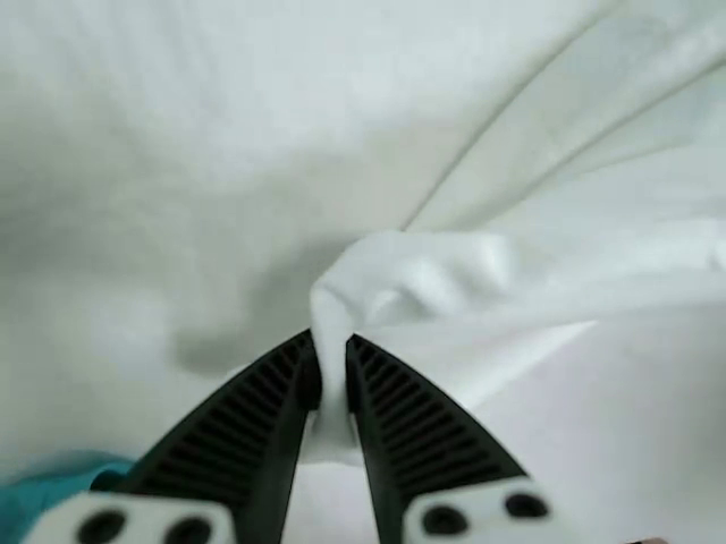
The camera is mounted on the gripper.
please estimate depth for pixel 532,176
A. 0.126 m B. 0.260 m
A
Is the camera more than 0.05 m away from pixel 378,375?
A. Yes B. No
A
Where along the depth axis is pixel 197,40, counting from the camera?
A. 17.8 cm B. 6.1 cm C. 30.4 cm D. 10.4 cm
D
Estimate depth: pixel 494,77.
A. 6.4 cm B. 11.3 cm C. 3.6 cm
B
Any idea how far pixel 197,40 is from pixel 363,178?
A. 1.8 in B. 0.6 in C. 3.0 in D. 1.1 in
A
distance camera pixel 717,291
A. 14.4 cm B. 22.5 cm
A
